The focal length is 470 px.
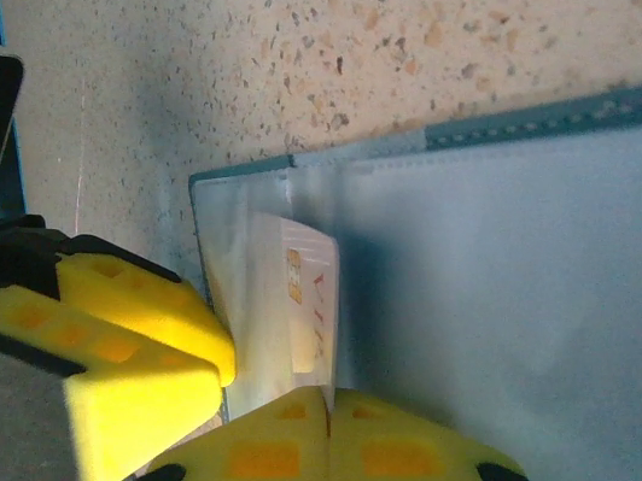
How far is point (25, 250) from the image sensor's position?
14.4cm

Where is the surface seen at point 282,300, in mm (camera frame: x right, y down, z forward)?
(-9, 15, 117)

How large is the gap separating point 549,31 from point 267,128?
7.7 cm

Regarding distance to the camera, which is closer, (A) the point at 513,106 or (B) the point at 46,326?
(A) the point at 513,106

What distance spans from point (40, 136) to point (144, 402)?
1.240 feet

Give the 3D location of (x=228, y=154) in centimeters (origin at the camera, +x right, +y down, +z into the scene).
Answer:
(-2.9, -2.7, 14.7)

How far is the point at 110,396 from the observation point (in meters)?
0.110

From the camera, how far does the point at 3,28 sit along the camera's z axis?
0.503 meters

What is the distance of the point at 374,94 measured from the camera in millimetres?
96

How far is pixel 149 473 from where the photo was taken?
0.062m

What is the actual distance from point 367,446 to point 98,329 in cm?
8.6

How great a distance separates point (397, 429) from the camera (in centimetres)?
7.2

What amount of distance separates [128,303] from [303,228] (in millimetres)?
71

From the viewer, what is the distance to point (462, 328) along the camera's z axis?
0.282 feet

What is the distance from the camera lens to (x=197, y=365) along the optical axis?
12.5 centimetres

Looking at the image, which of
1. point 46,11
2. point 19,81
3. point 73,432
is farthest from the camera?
point 46,11

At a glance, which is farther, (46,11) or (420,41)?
(46,11)
